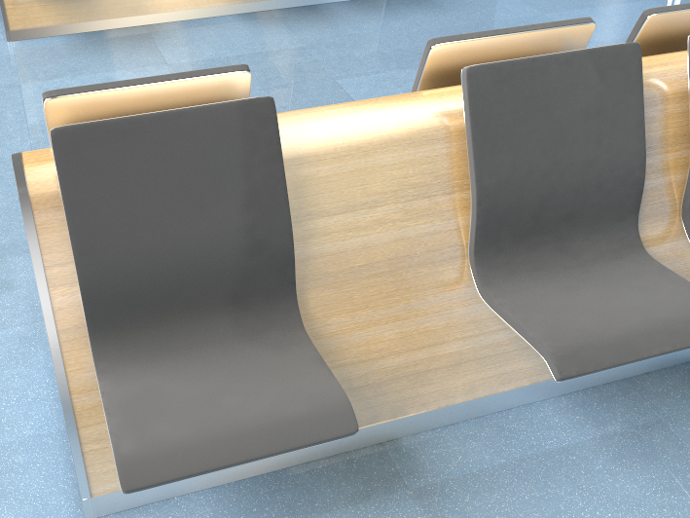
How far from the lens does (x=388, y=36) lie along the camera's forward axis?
477cm

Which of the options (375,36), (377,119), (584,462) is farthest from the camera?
(375,36)

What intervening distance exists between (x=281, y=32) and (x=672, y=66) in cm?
283

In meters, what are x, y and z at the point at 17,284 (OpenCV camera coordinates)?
(-1.09, 0.09, 2.81)

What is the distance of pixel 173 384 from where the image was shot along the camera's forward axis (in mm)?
1868

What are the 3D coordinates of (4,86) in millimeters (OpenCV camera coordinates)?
(-1675, -850, 4150)

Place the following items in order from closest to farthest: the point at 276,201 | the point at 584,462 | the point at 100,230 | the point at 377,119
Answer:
the point at 100,230
the point at 276,201
the point at 377,119
the point at 584,462

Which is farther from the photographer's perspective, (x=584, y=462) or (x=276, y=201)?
(x=584, y=462)

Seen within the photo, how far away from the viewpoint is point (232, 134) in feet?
6.20

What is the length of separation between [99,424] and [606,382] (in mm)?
1398

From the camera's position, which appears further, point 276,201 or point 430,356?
point 430,356

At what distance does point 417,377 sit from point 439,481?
0.88 feet

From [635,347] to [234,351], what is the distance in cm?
91

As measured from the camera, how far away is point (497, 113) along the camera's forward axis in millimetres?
2106

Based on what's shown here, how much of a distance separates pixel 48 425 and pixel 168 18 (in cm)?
322

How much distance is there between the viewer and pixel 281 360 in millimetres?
1939

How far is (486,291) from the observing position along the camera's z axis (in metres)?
2.19

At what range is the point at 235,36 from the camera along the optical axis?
4.75m

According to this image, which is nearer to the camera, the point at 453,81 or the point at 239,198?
the point at 239,198

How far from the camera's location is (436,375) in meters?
2.29

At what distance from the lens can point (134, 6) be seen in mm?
4846

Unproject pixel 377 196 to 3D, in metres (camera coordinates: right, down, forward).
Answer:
(0.08, -0.15, 2.11)

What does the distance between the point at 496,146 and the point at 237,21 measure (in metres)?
3.18
